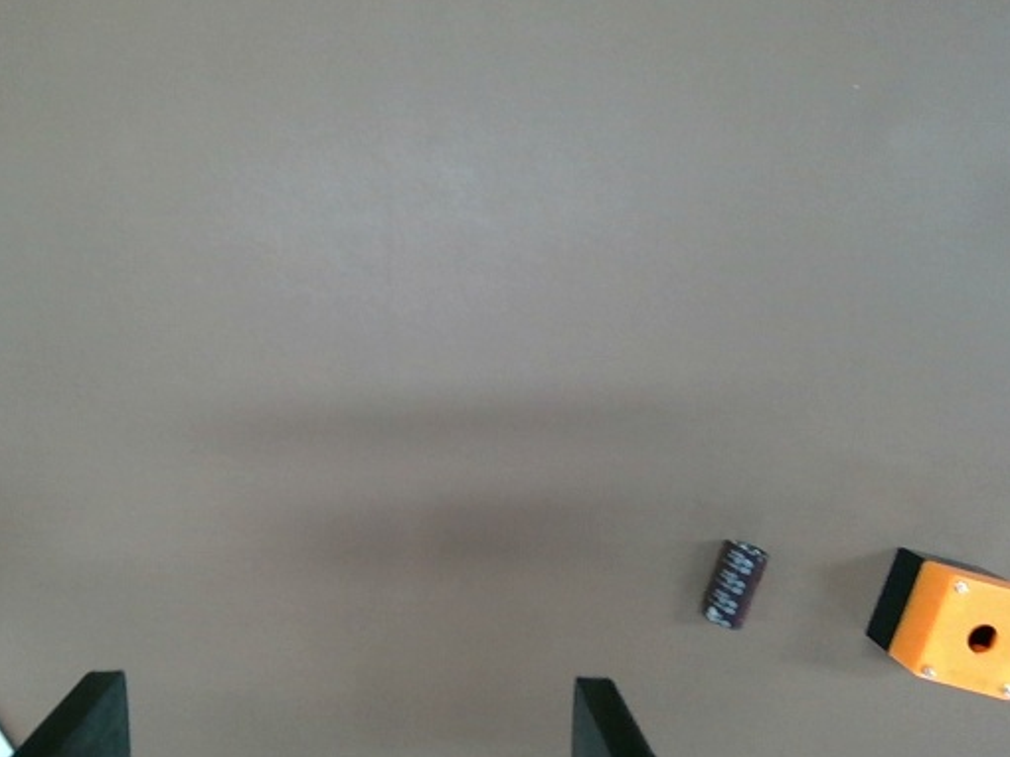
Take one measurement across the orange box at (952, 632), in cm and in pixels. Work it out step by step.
Actual span ≈ 8.4 cm
Opposite edges: (938, 683), (971, 569)
Apparent span = √((971 − 938)² + (683 − 569)²) = 119 px
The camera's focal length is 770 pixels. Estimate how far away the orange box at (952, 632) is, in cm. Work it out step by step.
Distance = focal length × actual span ÷ apparent span = 770 × 8.4 ÷ 119 = 54.4 cm
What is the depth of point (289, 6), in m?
0.532
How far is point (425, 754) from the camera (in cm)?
62.6
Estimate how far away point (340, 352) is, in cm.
57.2
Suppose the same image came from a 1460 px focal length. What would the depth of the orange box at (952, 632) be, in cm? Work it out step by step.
Distance = focal length × actual span ÷ apparent span = 1460 × 8.4 ÷ 119 = 103.1 cm
